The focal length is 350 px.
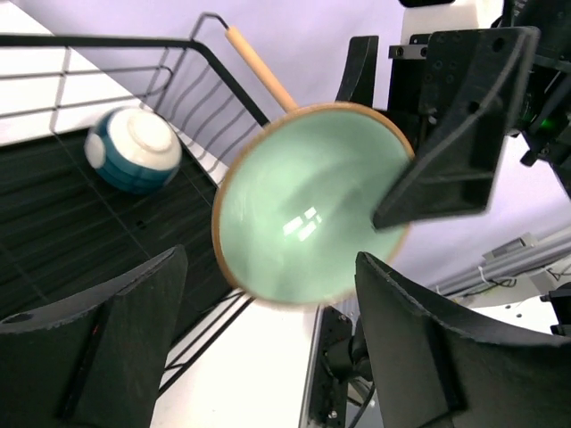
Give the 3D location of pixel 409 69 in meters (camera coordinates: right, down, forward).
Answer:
(0.089, -0.104, 0.245)

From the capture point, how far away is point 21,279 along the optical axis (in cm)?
35.0

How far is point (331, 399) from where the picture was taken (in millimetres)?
546

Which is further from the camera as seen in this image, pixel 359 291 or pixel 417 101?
pixel 417 101

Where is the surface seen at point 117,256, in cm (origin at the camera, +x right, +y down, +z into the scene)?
(-20.4, 4.9, 42.5)

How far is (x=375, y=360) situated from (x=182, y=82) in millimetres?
546

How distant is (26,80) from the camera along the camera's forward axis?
47.9 cm

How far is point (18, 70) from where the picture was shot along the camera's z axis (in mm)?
479

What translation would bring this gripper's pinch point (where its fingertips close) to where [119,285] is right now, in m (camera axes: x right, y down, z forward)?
(-0.042, 0.002, -0.050)

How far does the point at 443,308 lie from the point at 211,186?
1.693 feet

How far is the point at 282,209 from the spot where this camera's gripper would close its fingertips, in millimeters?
53

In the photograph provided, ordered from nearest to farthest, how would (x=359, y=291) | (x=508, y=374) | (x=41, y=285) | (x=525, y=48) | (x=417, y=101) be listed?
(x=508, y=374), (x=359, y=291), (x=525, y=48), (x=417, y=101), (x=41, y=285)

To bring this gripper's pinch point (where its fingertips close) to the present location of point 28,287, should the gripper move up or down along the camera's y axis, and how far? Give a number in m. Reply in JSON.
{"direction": "down", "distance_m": 0.055}

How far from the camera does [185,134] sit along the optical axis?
24.42 inches

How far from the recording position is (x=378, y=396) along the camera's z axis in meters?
0.111

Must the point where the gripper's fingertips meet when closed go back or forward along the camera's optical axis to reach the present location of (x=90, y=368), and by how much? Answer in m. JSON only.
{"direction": "back", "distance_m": 0.072}

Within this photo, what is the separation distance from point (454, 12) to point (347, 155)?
124 millimetres

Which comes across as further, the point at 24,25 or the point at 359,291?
the point at 24,25

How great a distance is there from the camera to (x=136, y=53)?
1.857 feet

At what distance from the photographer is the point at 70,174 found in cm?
43.7

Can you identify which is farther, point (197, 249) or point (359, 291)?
point (197, 249)

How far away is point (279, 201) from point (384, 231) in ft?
0.205

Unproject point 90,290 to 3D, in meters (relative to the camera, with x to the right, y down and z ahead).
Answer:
(-0.054, 0.021, 0.097)

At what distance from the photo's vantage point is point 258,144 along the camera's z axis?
157 mm

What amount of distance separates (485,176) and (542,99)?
0.411 ft

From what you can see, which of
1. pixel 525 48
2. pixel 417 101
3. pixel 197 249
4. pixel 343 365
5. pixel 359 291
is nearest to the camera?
pixel 359 291

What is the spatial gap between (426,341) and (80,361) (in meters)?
0.074
